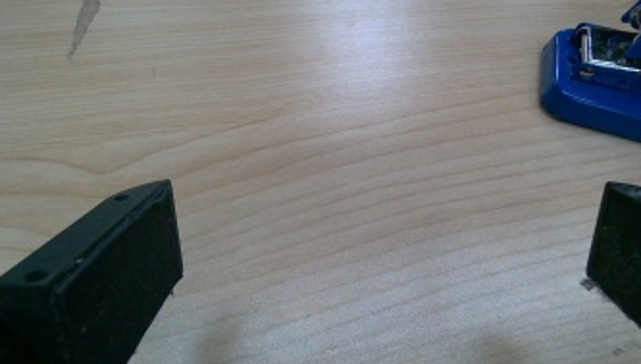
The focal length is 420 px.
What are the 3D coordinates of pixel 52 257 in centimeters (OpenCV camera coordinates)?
(-3.9, 1.1, 6.3)

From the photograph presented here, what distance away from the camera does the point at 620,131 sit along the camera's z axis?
0.482 feet

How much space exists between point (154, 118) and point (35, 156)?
0.133ft

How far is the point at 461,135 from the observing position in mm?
151

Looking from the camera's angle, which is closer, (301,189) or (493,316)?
(493,316)

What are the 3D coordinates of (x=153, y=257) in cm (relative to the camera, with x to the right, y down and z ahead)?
(-3.2, 1.4, 8.1)

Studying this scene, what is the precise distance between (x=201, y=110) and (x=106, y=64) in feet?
0.168

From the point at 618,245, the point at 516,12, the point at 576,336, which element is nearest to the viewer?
the point at 618,245

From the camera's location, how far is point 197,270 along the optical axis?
4.75 inches

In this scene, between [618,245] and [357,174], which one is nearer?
[618,245]

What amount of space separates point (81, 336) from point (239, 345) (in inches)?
2.06

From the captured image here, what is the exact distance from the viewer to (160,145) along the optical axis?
14.9 centimetres

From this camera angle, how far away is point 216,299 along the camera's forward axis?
0.378 feet

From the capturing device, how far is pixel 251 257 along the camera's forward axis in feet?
0.403

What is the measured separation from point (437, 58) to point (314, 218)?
0.095 m

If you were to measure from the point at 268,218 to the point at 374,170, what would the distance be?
0.128 ft

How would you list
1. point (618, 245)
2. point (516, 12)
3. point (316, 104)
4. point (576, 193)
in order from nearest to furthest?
point (618, 245) < point (576, 193) < point (316, 104) < point (516, 12)

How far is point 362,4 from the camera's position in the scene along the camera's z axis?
203 mm

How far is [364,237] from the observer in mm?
126

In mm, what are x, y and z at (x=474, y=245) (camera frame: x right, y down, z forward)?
(47, 19, 124)

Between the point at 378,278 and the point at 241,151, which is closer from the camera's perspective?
the point at 378,278

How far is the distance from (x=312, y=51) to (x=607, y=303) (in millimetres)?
141

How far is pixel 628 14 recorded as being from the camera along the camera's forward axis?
0.149m
